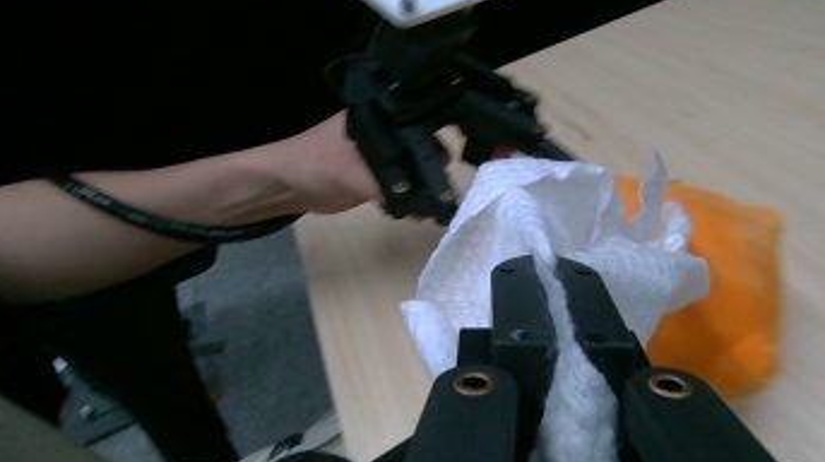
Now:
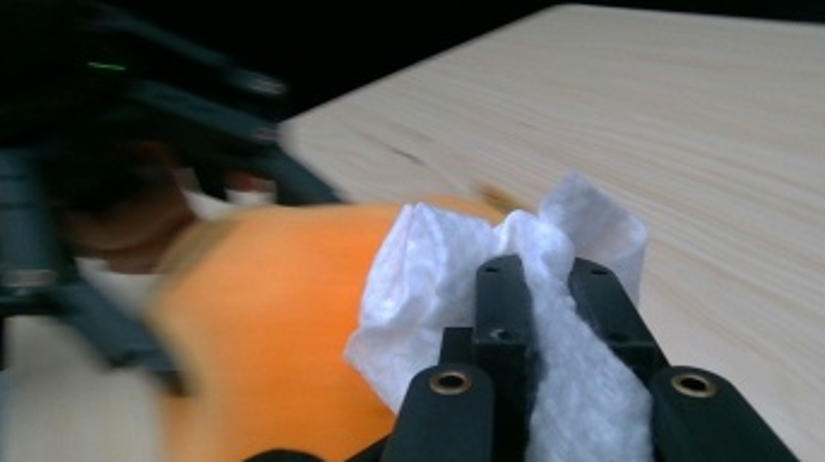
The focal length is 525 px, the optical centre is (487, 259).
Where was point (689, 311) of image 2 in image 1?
[798, 305]
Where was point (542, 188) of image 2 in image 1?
[696, 182]
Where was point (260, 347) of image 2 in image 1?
hidden
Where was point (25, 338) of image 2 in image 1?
[306, 243]
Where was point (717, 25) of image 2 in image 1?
out of view
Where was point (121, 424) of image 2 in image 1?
[386, 315]
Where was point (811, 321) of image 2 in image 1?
out of view
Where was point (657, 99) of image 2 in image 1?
[814, 103]
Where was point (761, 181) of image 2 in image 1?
out of view
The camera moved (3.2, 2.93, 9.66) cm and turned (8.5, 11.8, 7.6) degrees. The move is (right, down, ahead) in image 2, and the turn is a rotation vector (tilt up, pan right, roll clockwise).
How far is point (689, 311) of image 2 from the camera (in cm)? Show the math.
In image 1: (798, 305)
Lens distortion: small
Without the rotation = (798, 305) rotated by (-8.5, -11.8, -7.6) degrees = (678, 345)
Parallax in y = 345 − 311 = 34 px
Pixels from centre = 345 − 259 = 86 px
Depth = (focal length × move down − pixels from centre × move ahead) / parallax = (525 × 2.93 − 86 × 9.66) / 34 = (1538.25 − 830.76) / 34 = 707.49 / 34 = 20.8 cm
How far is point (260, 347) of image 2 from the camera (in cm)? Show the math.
In image 1: hidden, so can't triangulate
Depth by eye ≈ 11.2 cm
